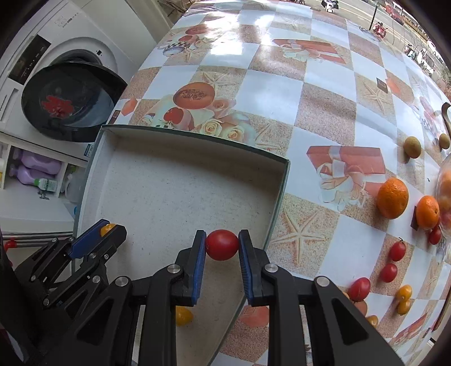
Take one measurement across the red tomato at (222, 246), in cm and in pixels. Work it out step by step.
Physical span ≈ 2.2 cm
Edge pixels: (222, 229), (222, 261)
Span in pixels = 261 - 229 = 32 px
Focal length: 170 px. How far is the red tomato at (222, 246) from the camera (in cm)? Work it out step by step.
Depth = focal length × physical span / span in pixels = 170 × 2.2 / 32 = 11.7 cm
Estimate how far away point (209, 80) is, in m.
0.18
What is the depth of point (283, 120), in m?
0.15
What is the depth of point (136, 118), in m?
0.20
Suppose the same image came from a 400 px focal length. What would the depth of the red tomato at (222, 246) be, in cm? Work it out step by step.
Depth = focal length × physical span / span in pixels = 400 × 2.2 / 32 = 27.5 cm
